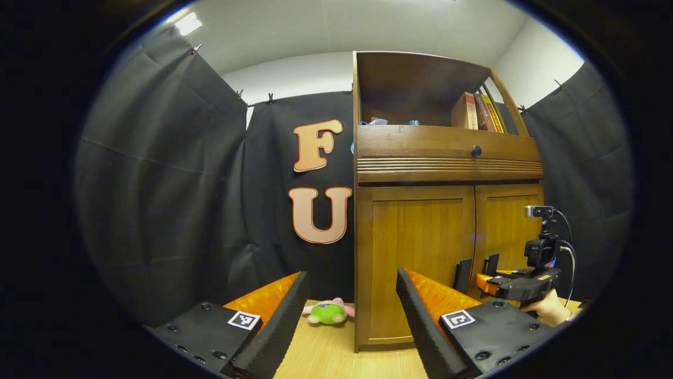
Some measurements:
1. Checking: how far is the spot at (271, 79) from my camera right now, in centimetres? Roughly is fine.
Approximately 180 centimetres.
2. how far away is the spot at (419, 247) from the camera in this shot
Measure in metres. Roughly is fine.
I'd estimate 0.37 metres.
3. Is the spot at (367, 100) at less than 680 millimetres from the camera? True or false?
False.
